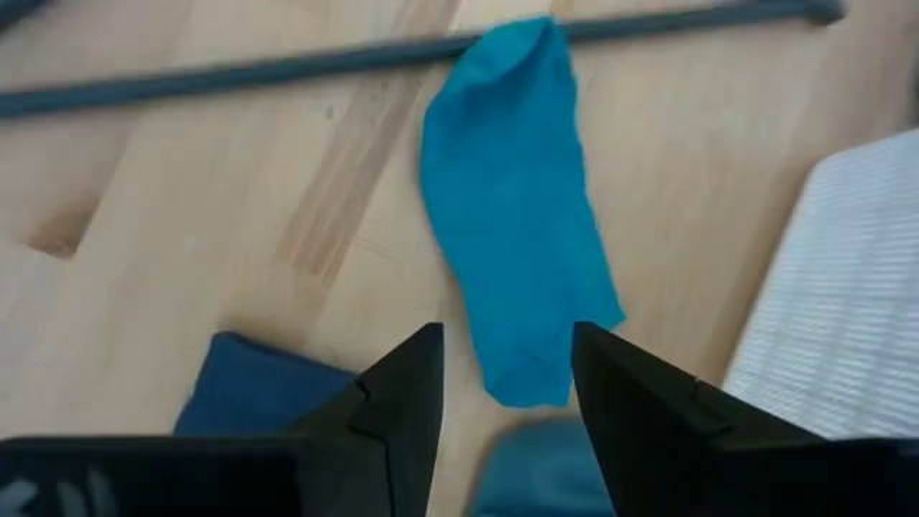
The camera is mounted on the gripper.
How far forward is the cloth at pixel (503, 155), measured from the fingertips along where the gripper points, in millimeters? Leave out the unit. 116
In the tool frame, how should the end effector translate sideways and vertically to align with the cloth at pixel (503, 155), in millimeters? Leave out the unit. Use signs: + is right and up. [8, 27]
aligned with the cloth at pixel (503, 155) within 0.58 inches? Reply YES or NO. NO
